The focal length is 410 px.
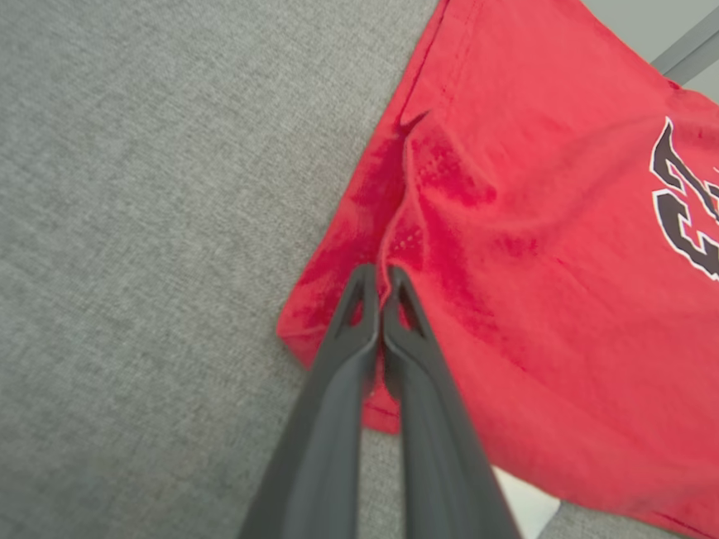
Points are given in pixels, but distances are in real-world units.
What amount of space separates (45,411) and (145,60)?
0.295 feet

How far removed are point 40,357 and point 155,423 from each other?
27 millimetres

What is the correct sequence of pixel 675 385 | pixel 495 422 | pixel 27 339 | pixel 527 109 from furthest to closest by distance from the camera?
pixel 527 109 > pixel 675 385 > pixel 495 422 > pixel 27 339

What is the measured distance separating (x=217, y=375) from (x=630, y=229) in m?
0.171

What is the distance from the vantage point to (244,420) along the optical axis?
92 millimetres

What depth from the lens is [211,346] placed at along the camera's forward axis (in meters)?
0.093

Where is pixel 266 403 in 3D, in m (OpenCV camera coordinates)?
(-0.021, 0.031, 0.094)

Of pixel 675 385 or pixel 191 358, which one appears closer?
pixel 191 358

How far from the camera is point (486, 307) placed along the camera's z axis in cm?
12.1

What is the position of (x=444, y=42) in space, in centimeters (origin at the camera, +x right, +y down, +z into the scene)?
(3.5, -9.3, 16.0)

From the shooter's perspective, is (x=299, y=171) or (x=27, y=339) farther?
(x=299, y=171)

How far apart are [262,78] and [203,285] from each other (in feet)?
0.221

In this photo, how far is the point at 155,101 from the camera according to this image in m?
0.105

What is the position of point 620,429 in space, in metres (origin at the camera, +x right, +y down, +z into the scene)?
(0.083, 0.051, 0.127)

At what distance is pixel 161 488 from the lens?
0.084 meters

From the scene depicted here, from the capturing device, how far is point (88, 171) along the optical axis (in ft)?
0.306

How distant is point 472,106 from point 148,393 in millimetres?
143

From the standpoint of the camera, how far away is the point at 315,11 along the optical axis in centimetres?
14.1

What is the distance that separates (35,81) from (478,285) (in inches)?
5.05

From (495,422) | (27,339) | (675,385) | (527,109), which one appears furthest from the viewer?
(527,109)

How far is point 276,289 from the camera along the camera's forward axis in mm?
102

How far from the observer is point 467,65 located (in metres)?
0.163

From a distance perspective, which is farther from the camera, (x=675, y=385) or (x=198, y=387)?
(x=675, y=385)
